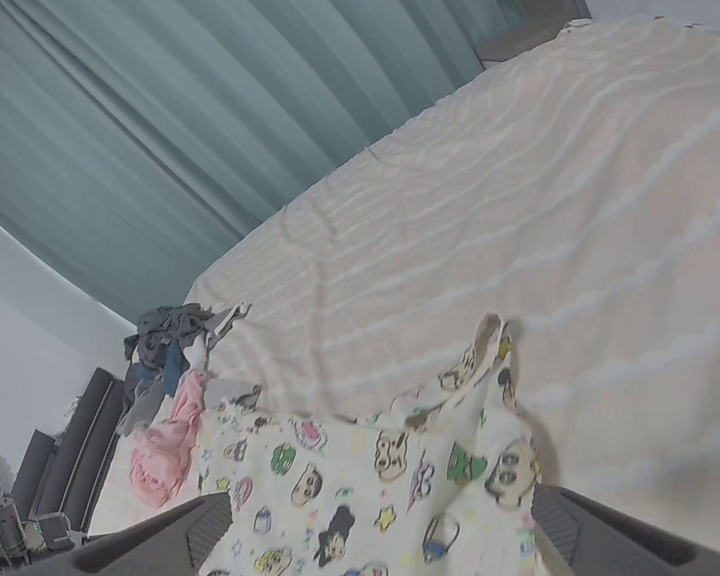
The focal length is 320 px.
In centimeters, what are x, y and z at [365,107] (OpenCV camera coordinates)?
(1.8, -75.3, 126.7)

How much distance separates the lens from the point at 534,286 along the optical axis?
0.305 m

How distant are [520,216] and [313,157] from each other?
122.5cm

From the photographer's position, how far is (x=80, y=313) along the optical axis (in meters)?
2.056

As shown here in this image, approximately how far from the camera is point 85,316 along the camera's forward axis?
208.0cm

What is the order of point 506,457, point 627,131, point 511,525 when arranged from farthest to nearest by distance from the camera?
point 627,131, point 506,457, point 511,525

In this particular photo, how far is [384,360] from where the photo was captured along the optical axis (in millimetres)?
382

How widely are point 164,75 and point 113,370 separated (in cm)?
213.3

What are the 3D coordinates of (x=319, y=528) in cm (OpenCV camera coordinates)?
(-4.4, 24.0, 26.8)

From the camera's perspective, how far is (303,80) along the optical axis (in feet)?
3.927

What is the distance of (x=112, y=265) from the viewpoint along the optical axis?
6.374 feet

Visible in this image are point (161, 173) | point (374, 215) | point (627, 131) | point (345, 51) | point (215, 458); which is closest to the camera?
point (627, 131)

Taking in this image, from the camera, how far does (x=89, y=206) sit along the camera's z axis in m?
1.613

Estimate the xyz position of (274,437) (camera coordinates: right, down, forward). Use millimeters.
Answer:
(-115, 194, 386)

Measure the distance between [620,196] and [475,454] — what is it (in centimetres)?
28.4

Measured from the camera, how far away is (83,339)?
2.011 m

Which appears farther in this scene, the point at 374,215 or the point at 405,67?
the point at 405,67

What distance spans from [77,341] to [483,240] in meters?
2.834

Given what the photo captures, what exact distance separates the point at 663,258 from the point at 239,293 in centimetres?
95.8

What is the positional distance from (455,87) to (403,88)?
8.67 inches

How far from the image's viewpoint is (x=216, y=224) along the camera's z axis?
5.519 ft

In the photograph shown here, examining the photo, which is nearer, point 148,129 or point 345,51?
point 345,51

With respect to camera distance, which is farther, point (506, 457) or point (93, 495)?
point (93, 495)
